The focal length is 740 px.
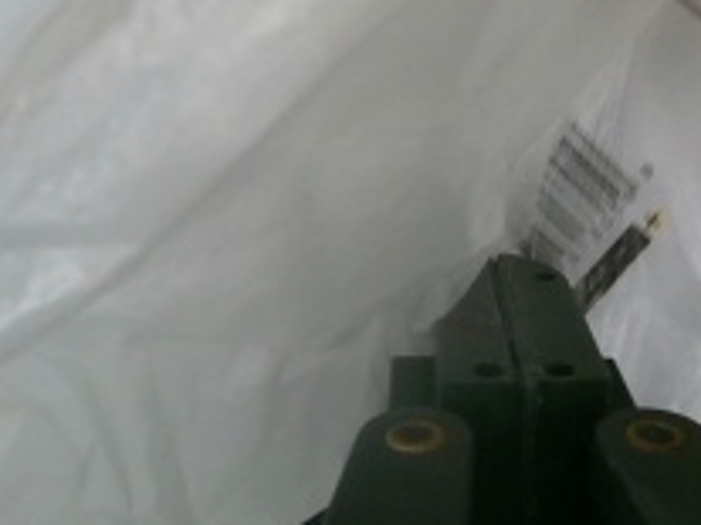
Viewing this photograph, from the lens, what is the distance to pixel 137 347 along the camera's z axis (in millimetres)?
132

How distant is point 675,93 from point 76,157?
10.4 centimetres

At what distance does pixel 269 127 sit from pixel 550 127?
5.1 cm

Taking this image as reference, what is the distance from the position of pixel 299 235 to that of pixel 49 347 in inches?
1.83

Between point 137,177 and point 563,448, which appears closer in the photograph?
point 563,448

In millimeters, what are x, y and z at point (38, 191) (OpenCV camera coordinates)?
(-50, -12, 126)

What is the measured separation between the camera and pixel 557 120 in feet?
0.44

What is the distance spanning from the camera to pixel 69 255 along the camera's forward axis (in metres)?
0.13

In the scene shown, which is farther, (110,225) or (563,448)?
(110,225)

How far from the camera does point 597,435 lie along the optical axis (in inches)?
2.72

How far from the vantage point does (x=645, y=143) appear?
129mm

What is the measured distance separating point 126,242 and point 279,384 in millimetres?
37

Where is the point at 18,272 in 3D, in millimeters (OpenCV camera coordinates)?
(-54, 2, 127)

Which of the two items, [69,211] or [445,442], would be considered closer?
[445,442]

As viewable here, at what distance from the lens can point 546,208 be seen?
137mm

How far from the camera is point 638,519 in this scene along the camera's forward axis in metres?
0.06

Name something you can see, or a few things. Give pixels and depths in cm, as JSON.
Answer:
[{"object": "barcode", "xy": [584, 187], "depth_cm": 13.2}]

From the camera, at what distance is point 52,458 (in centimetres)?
13.3
